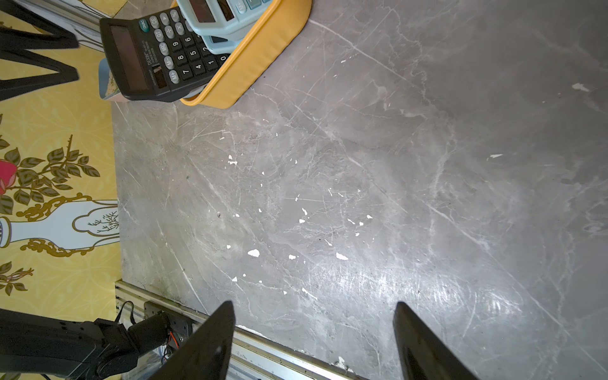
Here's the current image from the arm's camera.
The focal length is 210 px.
how far away is the surface at (x=197, y=334) from the camera in this shot
Use centimeters. Leave out the unit. -> 7
What's the camera depth reading for the surface at (x=451, y=99)? Use centimeters. Leave out the unit. -> 21
How far away from the viewer does the surface at (x=209, y=339) sit? Use centimeters. Leave out the unit. -> 7
What is the distance between the camera and the surface at (x=79, y=346)? Use centimeters. Leave out the unit. -> 35
Camera distance of the surface at (x=207, y=248)? Use centimeters. Leave out the unit. -> 42
Can you estimate how far the surface at (x=79, y=346) is from the surface at (x=197, y=334)? Use centimeters. Leave out the unit. -> 47
does the surface at (x=104, y=322) sit closer to the lens than the surface at (x=510, y=29) does -> Nope.
